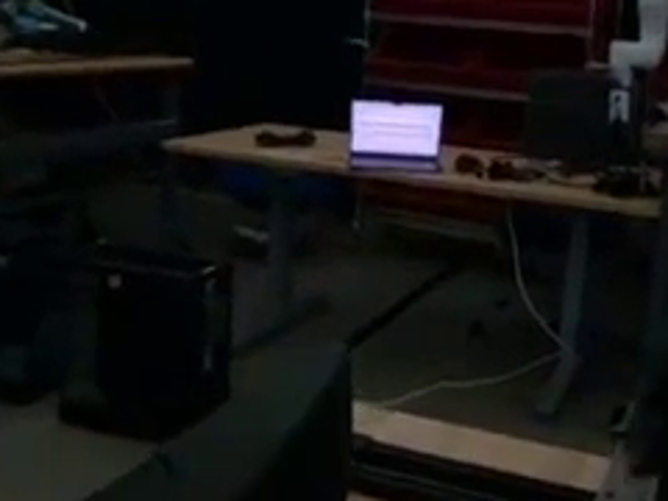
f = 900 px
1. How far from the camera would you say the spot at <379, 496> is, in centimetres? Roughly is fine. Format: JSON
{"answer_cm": 89}
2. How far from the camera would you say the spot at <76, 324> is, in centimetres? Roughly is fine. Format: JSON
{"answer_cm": 282}
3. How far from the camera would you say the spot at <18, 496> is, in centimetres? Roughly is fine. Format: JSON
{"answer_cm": 245}
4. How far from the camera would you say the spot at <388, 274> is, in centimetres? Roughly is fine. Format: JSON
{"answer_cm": 413}
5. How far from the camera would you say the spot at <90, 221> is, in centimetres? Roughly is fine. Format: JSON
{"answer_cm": 359}
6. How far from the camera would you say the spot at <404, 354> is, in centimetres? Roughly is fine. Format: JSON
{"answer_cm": 324}
